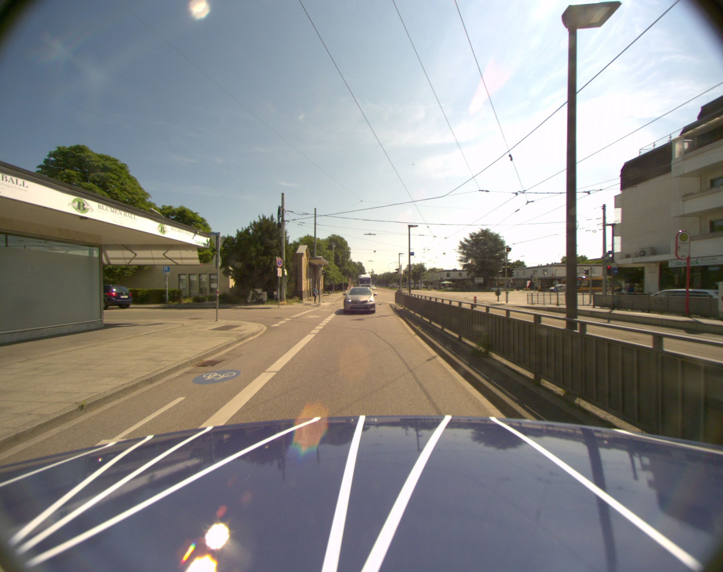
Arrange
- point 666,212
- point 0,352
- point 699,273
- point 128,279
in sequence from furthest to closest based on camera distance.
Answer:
point 128,279 → point 666,212 → point 699,273 → point 0,352

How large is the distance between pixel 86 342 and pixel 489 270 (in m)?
83.2

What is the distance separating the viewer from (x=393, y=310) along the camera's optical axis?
16.1 meters

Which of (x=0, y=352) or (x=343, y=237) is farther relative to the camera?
(x=343, y=237)

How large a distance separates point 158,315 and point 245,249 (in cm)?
723

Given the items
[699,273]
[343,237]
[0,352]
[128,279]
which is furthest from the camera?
[343,237]

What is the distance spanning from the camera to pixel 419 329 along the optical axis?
28.3ft

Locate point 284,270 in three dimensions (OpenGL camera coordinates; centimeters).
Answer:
(-603, 141, -1963)

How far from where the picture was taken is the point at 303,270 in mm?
23250

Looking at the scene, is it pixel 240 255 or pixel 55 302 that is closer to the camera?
pixel 55 302

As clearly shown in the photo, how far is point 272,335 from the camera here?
8.81m

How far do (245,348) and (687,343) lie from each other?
12945 millimetres

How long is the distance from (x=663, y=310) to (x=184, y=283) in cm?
3268

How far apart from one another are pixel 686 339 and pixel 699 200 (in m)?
15.9

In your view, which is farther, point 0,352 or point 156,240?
point 156,240

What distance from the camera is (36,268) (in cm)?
669

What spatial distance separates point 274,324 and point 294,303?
9.98 metres

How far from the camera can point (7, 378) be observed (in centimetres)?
444

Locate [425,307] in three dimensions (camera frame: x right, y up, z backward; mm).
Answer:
(2417, -737, -9819)

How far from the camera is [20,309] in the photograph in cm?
637

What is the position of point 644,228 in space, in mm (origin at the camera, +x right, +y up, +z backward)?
(23420, 4997, -21115)

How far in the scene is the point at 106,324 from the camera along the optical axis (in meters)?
10.6

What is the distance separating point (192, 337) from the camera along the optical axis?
8038 mm
